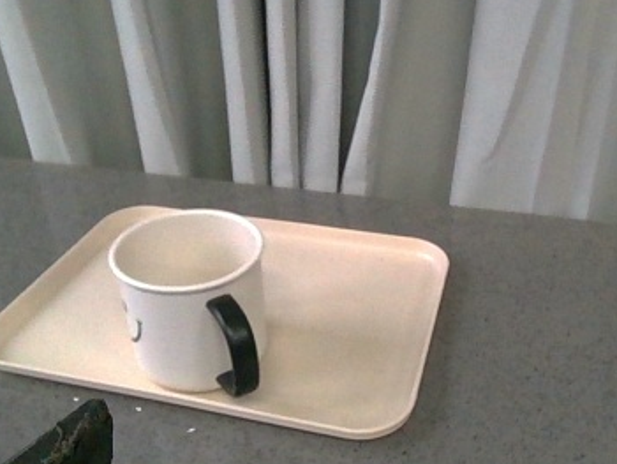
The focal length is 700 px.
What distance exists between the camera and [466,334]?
0.496m

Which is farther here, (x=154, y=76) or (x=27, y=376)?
(x=154, y=76)

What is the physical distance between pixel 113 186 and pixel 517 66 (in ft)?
1.375

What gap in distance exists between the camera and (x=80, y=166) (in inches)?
30.86

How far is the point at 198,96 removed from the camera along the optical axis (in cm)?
71.8

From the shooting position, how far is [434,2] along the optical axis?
1.904 ft

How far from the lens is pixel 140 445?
41.6cm

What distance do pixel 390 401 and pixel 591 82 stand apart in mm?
317

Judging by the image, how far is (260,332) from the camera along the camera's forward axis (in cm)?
45.6

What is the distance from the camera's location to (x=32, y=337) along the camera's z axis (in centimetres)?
51.2

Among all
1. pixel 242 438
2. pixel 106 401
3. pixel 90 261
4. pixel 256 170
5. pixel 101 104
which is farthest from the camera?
pixel 101 104

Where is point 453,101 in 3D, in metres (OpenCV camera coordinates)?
(0.131, -0.117, 0.629)

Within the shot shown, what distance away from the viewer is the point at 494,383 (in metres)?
0.449

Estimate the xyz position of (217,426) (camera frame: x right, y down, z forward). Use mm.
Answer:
(-55, 119, 428)

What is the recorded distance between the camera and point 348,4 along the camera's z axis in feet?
1.984

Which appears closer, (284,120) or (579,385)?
(579,385)

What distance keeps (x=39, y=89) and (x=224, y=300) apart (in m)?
0.438

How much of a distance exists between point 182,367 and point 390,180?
1.060 feet

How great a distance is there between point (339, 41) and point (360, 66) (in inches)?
1.19

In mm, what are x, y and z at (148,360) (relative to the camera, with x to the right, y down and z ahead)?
(-101, 82, 448)

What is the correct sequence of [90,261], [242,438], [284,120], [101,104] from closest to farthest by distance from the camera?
[242,438]
[90,261]
[284,120]
[101,104]

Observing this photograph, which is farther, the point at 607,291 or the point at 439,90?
the point at 439,90

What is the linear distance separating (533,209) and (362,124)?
175 mm
